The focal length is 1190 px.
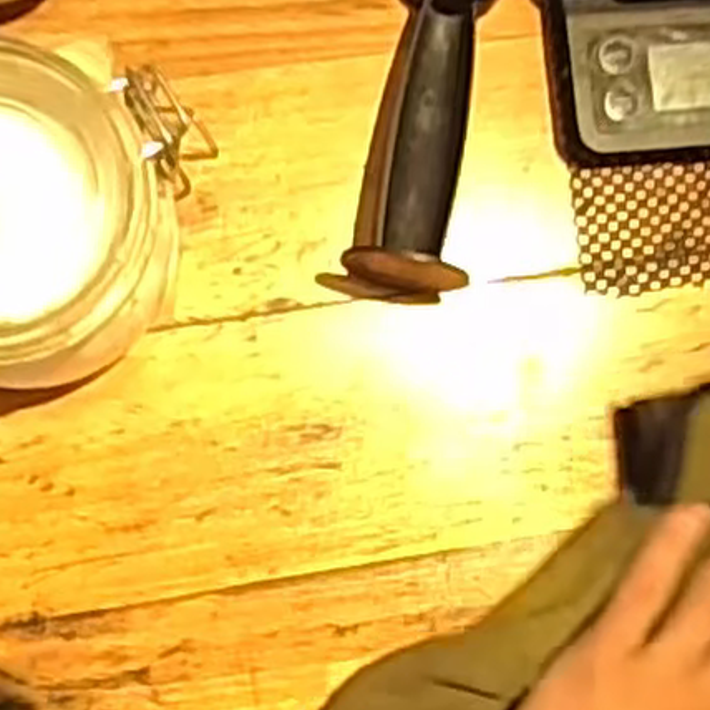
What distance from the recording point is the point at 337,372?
45.7 centimetres

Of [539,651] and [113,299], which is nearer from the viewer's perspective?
[113,299]

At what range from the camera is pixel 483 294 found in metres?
0.467

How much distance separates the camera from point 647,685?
1.377 ft

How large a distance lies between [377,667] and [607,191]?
0.208 meters

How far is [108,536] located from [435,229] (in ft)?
0.547

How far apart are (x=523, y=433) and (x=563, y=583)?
0.059 m

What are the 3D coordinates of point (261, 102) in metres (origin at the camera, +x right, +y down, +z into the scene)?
(-0.036, -0.098, 0.462)

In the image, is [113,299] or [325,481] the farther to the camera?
[325,481]

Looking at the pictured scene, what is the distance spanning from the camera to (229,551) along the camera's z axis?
0.445 metres

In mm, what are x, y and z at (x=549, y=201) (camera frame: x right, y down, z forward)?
(77, -61, 472)

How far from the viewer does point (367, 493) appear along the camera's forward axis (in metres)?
0.454

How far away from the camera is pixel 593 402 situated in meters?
0.464

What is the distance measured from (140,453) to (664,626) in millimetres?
207

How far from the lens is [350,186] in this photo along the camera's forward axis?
0.464m

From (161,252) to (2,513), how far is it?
0.397 feet

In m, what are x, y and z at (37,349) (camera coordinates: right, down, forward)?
(-0.095, -0.002, 0.354)

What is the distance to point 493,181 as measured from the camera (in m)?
0.471

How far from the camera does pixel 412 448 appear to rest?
45.7cm

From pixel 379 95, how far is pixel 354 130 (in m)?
0.017
